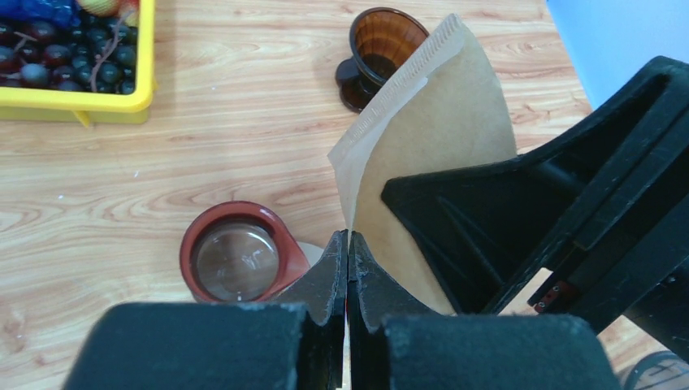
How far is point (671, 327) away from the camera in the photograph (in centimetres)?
10.4

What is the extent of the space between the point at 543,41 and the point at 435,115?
1.973 ft

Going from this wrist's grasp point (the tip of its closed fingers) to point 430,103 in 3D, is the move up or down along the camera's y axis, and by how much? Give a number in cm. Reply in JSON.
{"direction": "up", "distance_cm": 5.5}

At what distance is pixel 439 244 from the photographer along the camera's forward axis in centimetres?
15.1

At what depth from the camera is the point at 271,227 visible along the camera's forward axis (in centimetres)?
26.1

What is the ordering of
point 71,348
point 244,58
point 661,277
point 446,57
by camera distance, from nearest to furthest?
point 661,277 → point 446,57 → point 71,348 → point 244,58

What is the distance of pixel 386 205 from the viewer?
0.530 ft

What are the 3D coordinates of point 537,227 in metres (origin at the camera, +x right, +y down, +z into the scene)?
(0.063, 0.010, 0.118)

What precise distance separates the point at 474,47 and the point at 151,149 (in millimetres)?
340

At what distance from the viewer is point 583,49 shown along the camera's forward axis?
65.1 cm

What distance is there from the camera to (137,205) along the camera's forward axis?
1.112 feet

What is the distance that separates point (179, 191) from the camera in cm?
35.4

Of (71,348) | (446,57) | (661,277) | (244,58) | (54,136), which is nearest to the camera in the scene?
(661,277)

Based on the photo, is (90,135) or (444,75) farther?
(90,135)

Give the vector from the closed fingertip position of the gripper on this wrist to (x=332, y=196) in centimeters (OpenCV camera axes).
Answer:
(-1.9, -2.0, 25.2)

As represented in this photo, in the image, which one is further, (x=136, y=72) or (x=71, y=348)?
(x=136, y=72)

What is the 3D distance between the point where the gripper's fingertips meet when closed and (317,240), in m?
0.237

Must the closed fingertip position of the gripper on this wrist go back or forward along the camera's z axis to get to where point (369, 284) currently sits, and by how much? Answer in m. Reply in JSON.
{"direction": "back", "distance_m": 0.061}

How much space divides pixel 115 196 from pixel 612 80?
0.777 m

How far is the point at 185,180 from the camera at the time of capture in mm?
359

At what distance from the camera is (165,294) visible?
1.064 ft

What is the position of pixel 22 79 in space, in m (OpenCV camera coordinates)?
(-0.280, -0.102, 0.297)

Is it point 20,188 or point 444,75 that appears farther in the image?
point 20,188

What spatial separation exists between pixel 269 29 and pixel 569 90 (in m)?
0.492

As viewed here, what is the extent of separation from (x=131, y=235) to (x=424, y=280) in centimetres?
29.7

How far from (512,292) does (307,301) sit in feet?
0.256

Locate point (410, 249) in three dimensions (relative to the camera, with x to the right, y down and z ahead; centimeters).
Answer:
(2.7, 2.3, 15.9)
